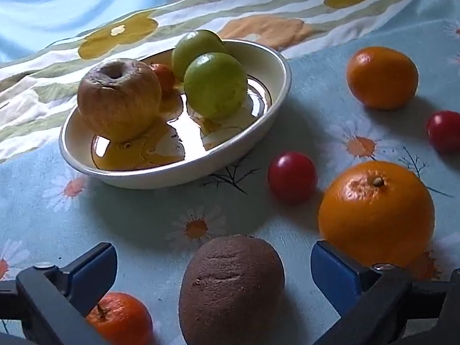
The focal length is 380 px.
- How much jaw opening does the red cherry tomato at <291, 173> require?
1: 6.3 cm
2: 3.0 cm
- 2
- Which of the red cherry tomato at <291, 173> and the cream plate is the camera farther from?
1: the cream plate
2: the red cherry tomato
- 1
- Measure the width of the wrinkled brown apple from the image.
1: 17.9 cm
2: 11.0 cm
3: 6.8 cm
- 3
